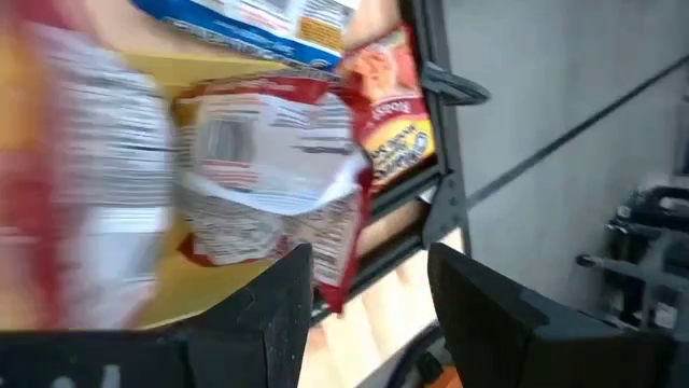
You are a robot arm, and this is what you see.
Tell which is farther away: the surface at (196, 295) or the silvery-and-red packet located at (269, 171). Answer in a sentence.
My answer is the surface at (196, 295).
Distance from camera: which is greater, the surface at (522, 171) or the surface at (645, 266)? Answer in a sentence.
The surface at (645, 266) is farther.
Compared with the surface at (644, 52), is the surface at (512, 272) closer to the camera? Reply YES or NO.
YES
Judging from the image, how far is the surface at (645, 266) from the silvery-and-red packet located at (269, 171)? Tell me briefly.
Roughly 11.5ft.
Guess how far the surface at (457, 344) is from the lens. Tell me briefly.
Close to 0.3ft.
Distance of the surface at (588, 100) from the lens? Answer in a sentence.
I'd estimate 7.9ft.
Q: distance between the surface at (588, 100) and the surface at (522, 171)? Answer in a sentence.
I'd say 2.9ft.
Next, the distance between the surface at (644, 52) and the surface at (512, 272). Tell me briefly.
Straight line: 7.1ft.
